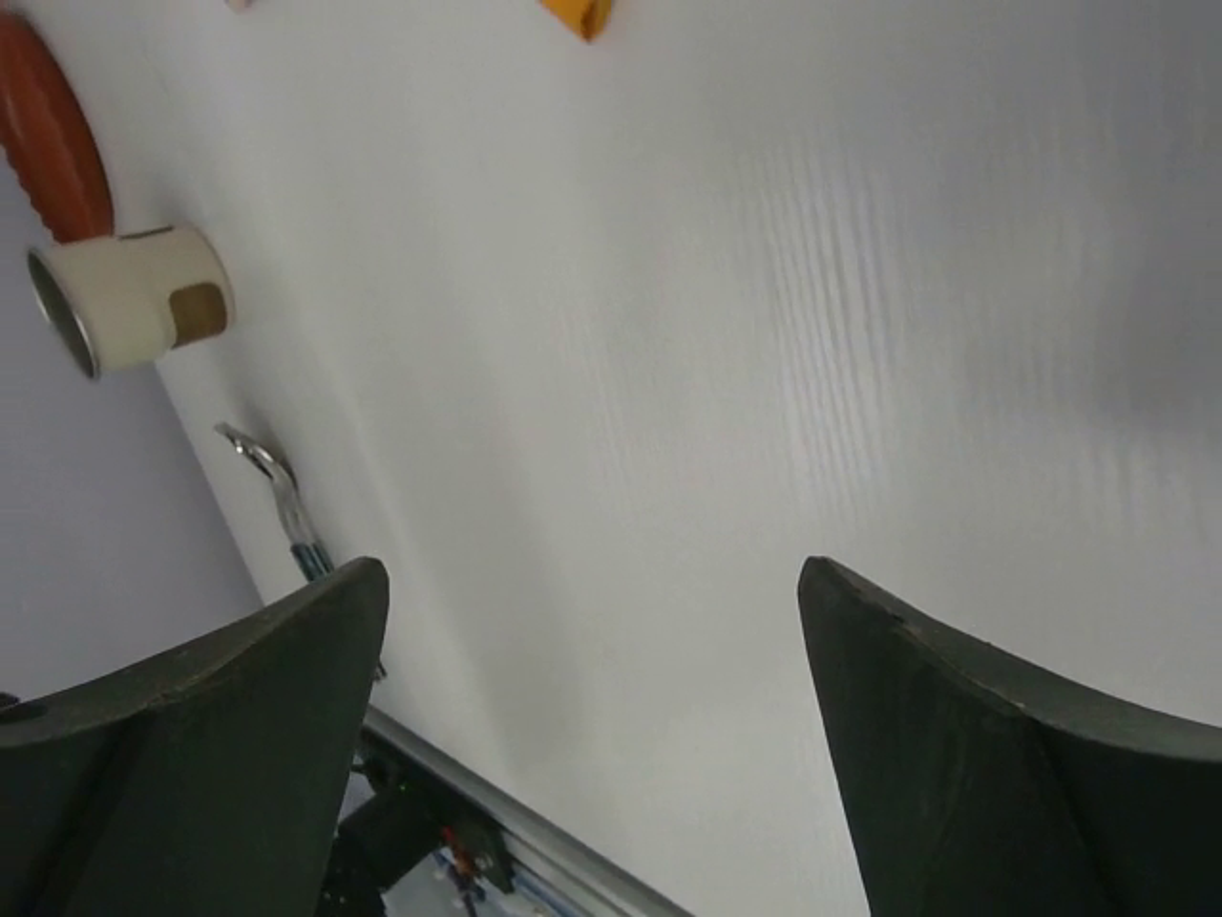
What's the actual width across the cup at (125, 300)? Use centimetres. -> 6.9
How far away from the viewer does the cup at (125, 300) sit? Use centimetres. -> 40.3
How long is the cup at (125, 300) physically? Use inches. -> 4.1
